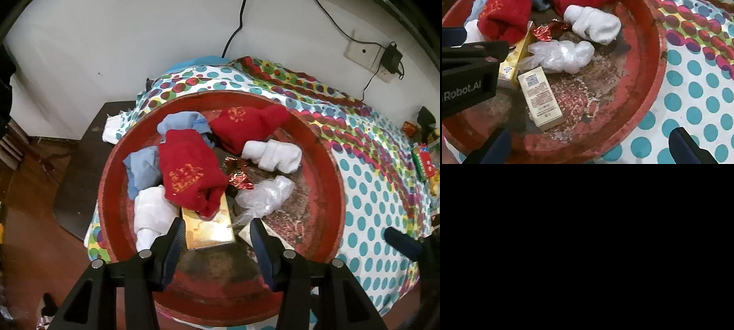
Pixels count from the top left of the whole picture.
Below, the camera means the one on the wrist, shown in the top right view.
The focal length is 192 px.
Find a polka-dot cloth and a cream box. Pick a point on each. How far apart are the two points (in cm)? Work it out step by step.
Polka-dot cloth: pixel (700, 98), depth: about 22.7 cm
Cream box: pixel (541, 98), depth: about 19.0 cm
Gap in the image plane: about 19.7 cm
Depth gap = 22.7 - 19.0 = 3.7 cm
Total distance = sqrt(gap in the image plane^2 + depth gap^2) = sqrt(19.7^2 + 3.7^2) = 20.0 cm
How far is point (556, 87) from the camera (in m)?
0.228
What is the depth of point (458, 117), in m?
0.201
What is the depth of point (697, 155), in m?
0.074
